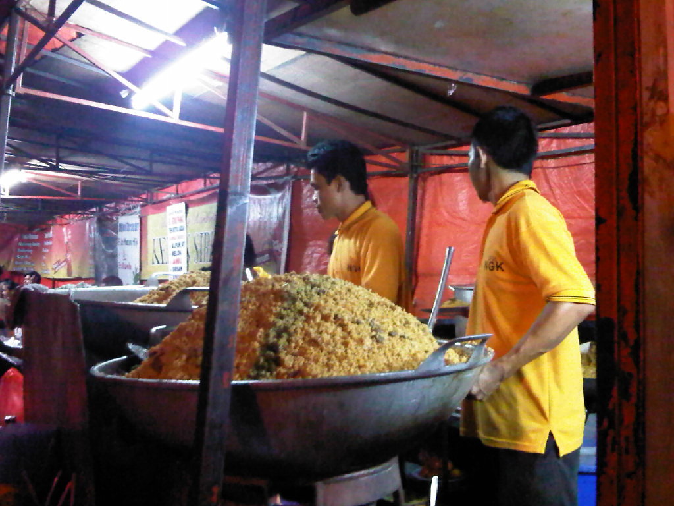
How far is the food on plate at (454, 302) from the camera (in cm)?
379.9
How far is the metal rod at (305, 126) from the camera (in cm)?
501.2
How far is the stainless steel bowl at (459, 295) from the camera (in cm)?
383.6
